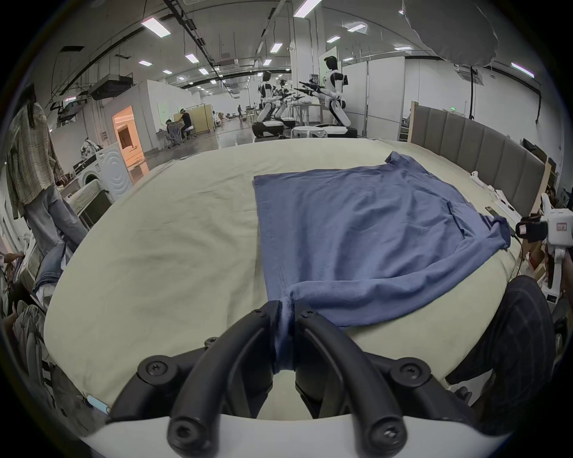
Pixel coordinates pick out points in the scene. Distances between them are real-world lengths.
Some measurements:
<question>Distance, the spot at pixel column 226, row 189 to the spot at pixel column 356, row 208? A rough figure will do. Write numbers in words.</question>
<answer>thirty-two centimetres</answer>
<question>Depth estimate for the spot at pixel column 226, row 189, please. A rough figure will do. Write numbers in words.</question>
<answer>forty-two centimetres</answer>
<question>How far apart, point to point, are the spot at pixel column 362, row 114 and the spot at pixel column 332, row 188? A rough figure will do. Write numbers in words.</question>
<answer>three hundred seventy-eight centimetres</answer>
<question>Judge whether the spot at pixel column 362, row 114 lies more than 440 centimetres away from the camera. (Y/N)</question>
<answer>N</answer>
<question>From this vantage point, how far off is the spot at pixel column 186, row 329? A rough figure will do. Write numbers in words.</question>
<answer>sixteen centimetres</answer>
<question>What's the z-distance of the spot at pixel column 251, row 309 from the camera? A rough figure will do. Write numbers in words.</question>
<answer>eighteen centimetres</answer>
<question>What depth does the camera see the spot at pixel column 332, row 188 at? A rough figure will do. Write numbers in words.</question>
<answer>thirty-eight centimetres</answer>
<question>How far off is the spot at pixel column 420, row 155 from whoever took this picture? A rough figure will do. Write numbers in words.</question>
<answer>seventy-five centimetres</answer>
